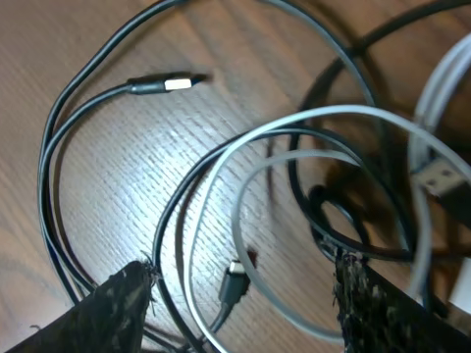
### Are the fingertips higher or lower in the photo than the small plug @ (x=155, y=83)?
lower

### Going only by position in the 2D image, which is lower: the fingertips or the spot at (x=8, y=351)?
the spot at (x=8, y=351)

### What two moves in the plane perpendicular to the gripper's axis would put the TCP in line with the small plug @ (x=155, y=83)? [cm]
left by 3.9, then up by 4.7

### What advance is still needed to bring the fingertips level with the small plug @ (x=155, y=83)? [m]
0.086

